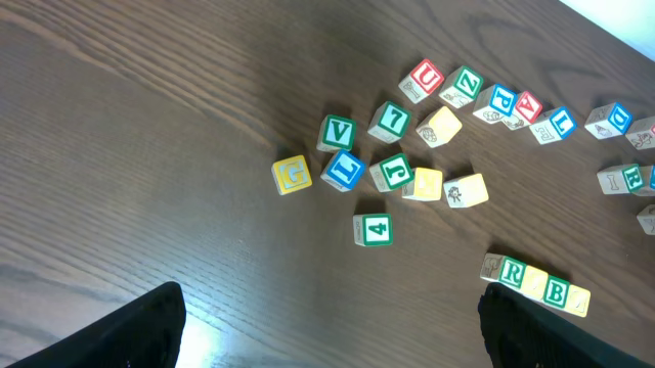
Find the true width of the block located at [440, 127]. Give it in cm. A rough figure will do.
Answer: 4
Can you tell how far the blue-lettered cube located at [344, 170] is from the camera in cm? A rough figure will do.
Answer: 32
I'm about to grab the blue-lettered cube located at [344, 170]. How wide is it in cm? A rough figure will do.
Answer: 3
